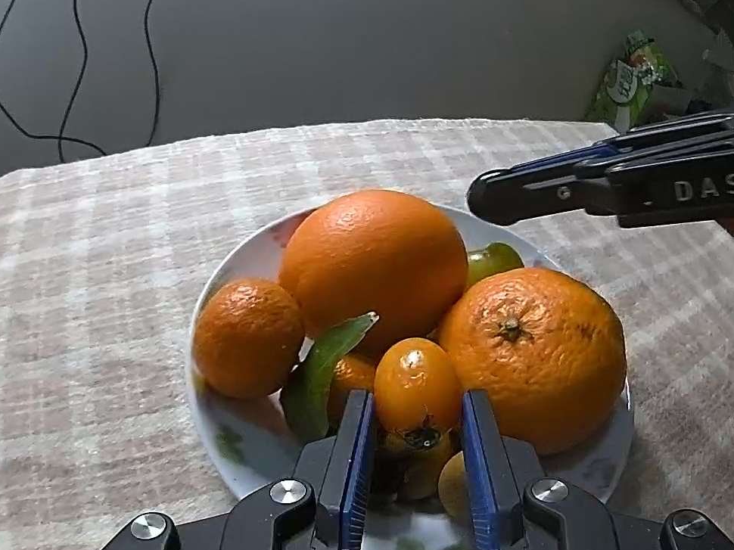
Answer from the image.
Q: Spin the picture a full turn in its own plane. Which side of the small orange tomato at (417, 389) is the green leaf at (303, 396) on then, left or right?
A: left
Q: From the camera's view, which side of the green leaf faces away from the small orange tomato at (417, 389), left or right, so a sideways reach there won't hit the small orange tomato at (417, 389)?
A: left
